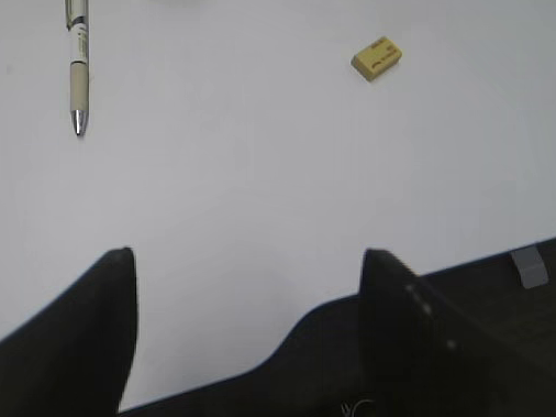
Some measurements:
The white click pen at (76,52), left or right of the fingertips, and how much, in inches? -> 4.6 inches left.
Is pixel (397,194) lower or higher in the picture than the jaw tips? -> Higher.
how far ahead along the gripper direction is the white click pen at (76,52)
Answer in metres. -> Roughly 0.280 metres.
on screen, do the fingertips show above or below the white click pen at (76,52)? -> Below.
